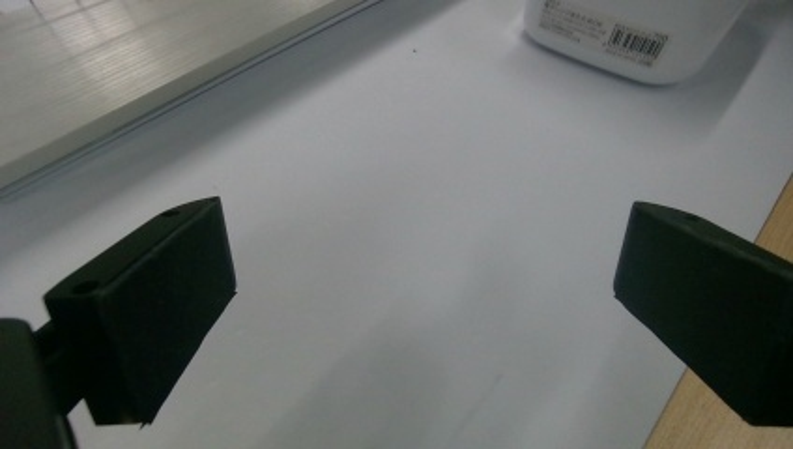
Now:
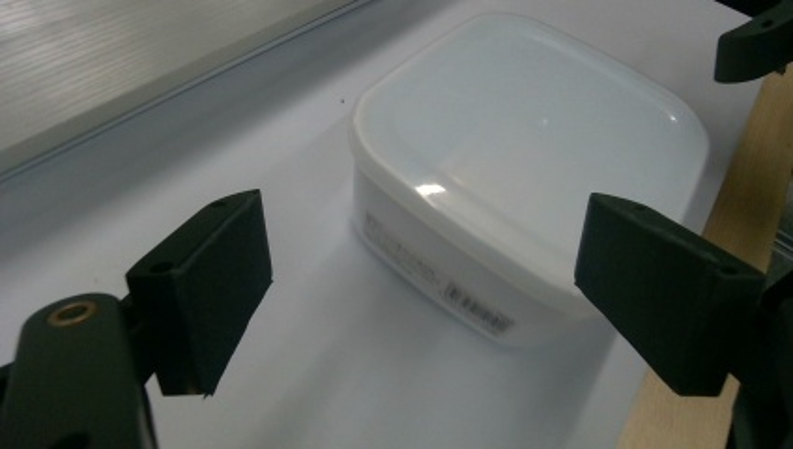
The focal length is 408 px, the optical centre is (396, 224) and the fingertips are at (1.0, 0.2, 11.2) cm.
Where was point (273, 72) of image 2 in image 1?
[353, 32]
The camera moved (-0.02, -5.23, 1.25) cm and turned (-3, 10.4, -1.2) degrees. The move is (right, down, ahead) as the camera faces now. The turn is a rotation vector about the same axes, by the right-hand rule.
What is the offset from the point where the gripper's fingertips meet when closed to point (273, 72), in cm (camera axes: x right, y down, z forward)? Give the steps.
Match in image 1: (353, 32)
Lens distortion: small
Without the rotation = (353, 32) rotated by (3, -10.4, 1.2) degrees = (278, -4)
Disparity in y = -4 - 72 = -76 px
Pixels from centre = -4 - 224 = -228 px
Depth = (focal length * move down - pixels from centre * move ahead) / disparity = (408 * (-5.23) - (-228) * 1.25) / (-76) = (-2133.84 - (-285)) / (-76) = -1848.84 / (-76) = 24.3 cm
Right of the camera = (x - centre x) * depth / focal length = (273 - 396) * 24.3 / 408 = -7.3 cm
Down from the camera = (y - centre y) * depth / focal length = (72 - 224) * 24.3 / 408 = -9.1 cm
Offset = (right, down, depth) - fingertips = (-7.3, -9.1, 24.3) - (1.0, 0.2, 11.2) = (-8.3, -9.3, 13.1) cm
Between the fingers? no
